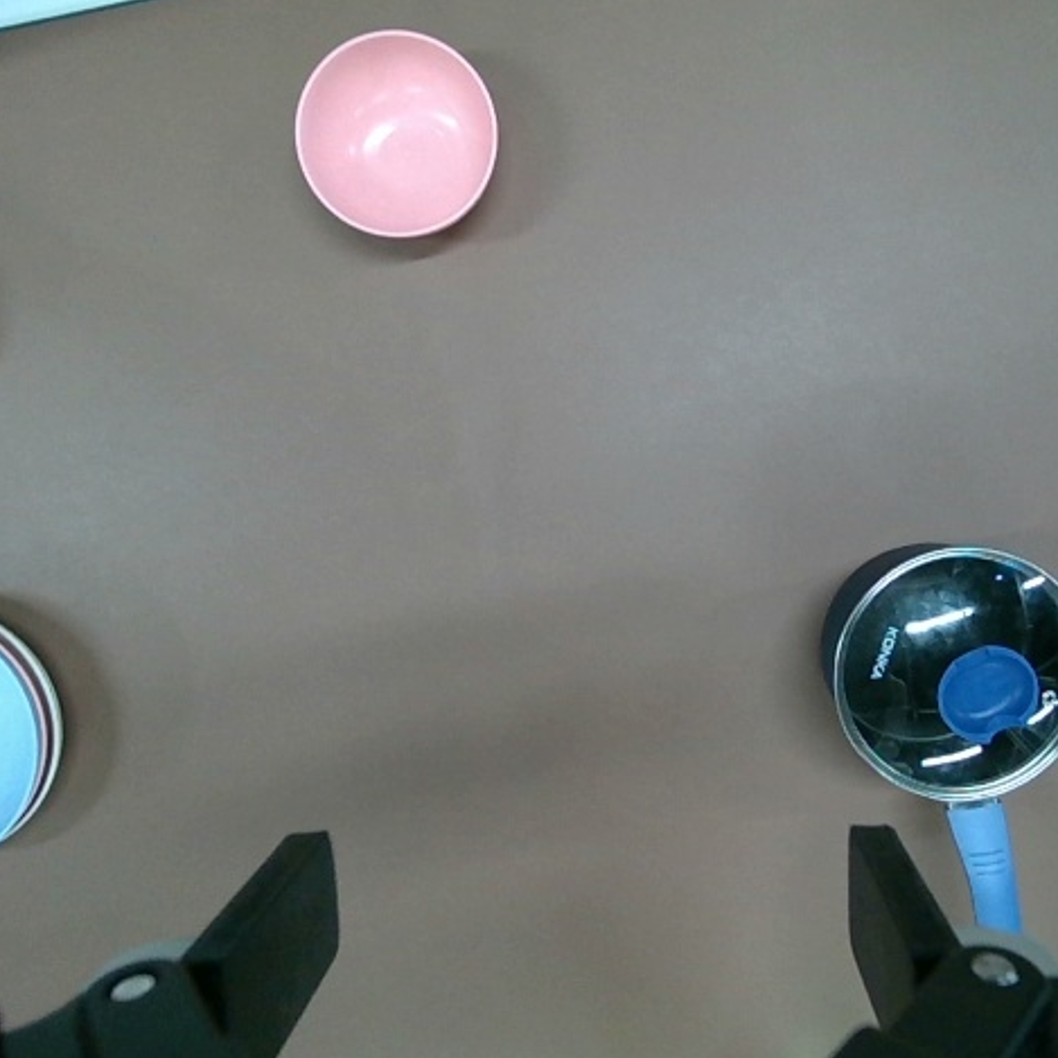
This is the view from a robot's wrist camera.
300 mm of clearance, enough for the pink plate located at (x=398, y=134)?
Yep

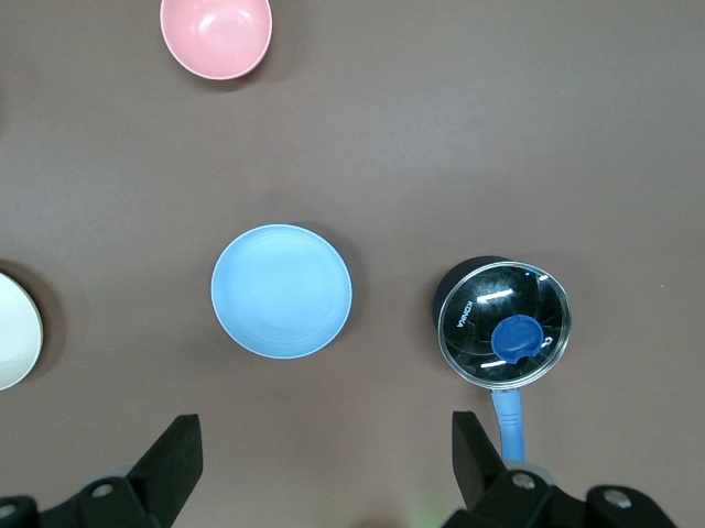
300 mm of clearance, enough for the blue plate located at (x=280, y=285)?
Yep

